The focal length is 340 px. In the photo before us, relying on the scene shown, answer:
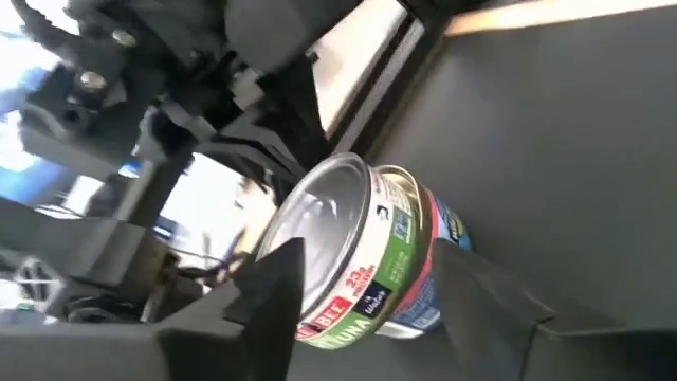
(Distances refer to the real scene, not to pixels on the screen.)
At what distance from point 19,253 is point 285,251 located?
10.33 inches

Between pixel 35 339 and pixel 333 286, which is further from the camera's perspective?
pixel 333 286

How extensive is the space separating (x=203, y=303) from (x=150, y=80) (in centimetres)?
10.8

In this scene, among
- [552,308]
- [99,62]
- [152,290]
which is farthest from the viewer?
[152,290]

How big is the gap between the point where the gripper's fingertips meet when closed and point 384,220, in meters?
0.020

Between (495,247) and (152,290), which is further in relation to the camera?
(152,290)

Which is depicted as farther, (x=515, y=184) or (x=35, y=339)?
(x=515, y=184)

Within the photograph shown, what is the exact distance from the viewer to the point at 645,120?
5.15 inches

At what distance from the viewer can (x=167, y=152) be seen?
0.666 feet

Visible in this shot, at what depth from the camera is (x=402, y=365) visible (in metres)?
0.170

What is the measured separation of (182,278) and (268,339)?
29.7 centimetres

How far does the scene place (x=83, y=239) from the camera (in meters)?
0.265

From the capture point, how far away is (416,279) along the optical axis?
134mm

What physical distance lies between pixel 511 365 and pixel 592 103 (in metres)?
0.137

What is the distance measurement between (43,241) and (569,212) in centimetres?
33.4

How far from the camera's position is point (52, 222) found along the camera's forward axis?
0.864ft

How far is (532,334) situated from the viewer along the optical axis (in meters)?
0.058

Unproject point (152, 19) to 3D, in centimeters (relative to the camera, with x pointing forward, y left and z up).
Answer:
(13.8, 7.7, 7.1)

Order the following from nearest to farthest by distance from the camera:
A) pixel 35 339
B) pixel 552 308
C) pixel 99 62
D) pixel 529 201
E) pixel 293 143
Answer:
pixel 35 339, pixel 552 308, pixel 99 62, pixel 529 201, pixel 293 143

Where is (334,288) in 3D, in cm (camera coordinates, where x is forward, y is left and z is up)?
(12.0, 0.2, -3.3)

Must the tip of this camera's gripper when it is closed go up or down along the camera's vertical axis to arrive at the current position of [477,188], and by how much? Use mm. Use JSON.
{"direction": "up", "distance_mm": 22}

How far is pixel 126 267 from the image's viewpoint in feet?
0.892

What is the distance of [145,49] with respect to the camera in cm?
14.0

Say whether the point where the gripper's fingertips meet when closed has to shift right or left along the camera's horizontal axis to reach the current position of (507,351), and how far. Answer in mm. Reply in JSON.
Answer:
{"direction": "right", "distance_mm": 22}

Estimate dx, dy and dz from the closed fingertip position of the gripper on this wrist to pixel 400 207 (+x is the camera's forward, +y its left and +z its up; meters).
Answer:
(0.024, -0.013, 0.014)

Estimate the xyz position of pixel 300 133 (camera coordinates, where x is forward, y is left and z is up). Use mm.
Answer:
(183, 21, 32)
